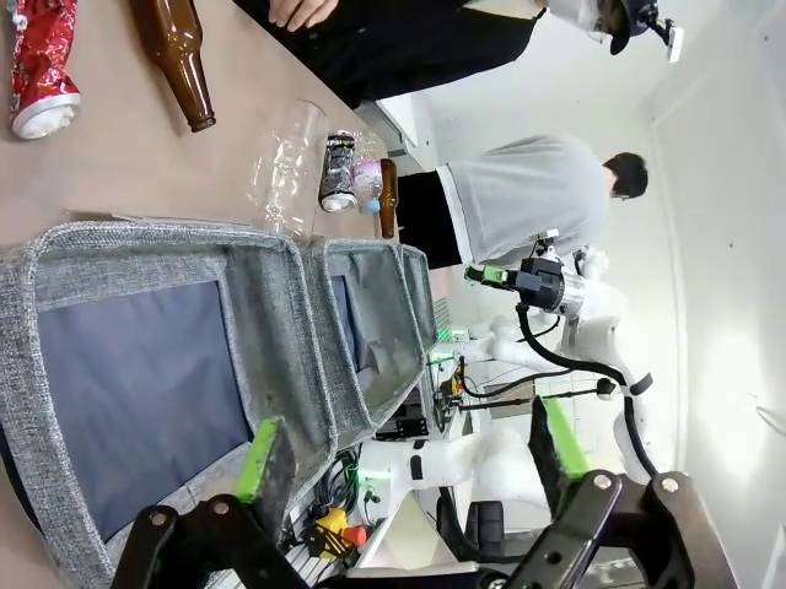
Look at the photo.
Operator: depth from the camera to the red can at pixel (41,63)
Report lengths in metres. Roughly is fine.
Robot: 0.17 metres
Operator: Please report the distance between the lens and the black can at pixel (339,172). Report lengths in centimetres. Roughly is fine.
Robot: 68 centimetres
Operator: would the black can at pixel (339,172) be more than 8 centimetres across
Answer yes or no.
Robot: no
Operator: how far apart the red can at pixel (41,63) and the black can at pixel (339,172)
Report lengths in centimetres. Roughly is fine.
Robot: 53 centimetres
